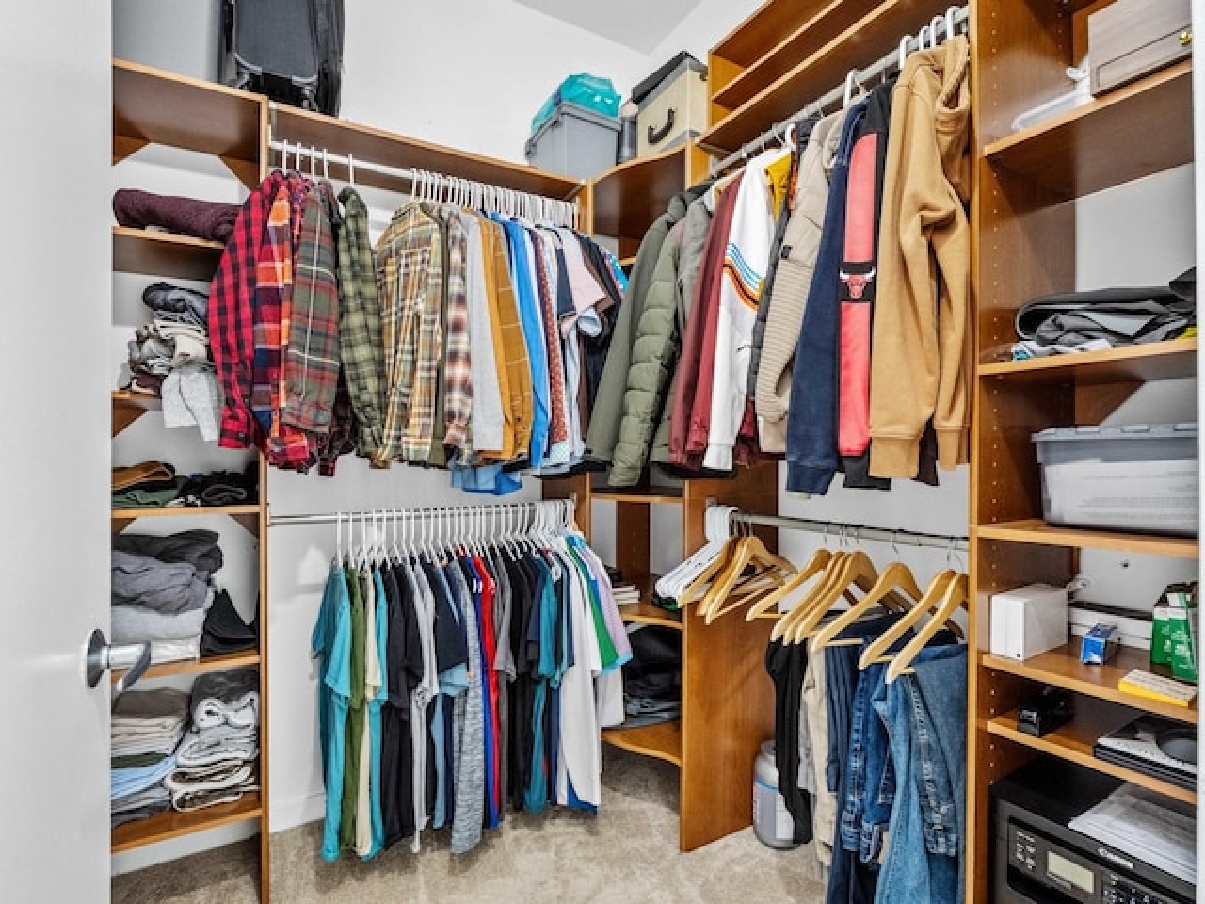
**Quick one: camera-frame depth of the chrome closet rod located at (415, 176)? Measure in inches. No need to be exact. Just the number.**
98

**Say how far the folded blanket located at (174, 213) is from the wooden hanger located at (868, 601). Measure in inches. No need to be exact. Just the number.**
83

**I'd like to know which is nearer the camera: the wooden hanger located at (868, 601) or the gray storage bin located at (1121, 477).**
gray storage bin

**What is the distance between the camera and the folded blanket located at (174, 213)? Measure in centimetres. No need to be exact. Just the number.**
213

